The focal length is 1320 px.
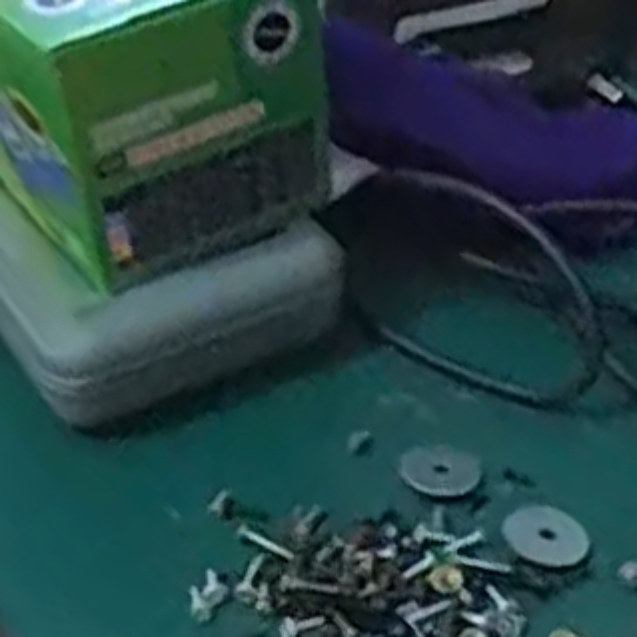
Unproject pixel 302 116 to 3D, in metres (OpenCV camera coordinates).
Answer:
(-0.006, -0.073, 0.493)

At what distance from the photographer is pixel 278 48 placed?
18.53 inches

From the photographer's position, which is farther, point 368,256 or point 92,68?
point 368,256

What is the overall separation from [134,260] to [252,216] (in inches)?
1.94

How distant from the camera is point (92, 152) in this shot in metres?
0.45

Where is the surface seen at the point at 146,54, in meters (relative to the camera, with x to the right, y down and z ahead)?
(-0.057, -0.086, 0.446)

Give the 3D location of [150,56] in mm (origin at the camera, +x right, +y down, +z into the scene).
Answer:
(-55, -86, 447)

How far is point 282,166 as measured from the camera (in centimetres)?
50.0

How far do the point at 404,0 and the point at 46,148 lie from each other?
238mm

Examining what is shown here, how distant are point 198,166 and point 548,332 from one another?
0.533ft

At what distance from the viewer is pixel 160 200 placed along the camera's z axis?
1.568 ft

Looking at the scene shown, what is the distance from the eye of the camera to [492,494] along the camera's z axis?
1.543ft

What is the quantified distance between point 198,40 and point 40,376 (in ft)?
0.43

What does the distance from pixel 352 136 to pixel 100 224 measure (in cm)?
13.7

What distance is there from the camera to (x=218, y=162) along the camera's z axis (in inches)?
19.04

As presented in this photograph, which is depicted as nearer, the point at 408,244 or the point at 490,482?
the point at 490,482

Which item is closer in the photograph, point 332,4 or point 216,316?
point 216,316

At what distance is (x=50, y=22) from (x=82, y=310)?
99 mm

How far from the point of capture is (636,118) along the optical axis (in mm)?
665

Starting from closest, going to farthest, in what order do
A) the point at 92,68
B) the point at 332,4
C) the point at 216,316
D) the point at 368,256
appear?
the point at 92,68, the point at 216,316, the point at 368,256, the point at 332,4

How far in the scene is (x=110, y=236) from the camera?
475mm

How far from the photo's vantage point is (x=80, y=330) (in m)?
0.48

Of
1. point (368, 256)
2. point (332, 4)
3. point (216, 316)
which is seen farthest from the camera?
point (332, 4)
